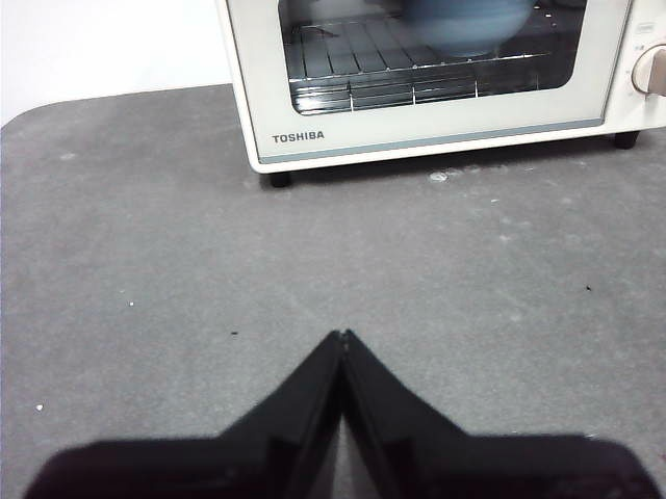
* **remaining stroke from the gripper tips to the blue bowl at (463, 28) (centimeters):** 29.2
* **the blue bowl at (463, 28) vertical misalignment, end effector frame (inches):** 4.0 up
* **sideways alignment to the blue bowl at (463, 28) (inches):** 3.6 to the right
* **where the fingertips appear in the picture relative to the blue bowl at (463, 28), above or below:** below
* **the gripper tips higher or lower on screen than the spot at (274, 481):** higher
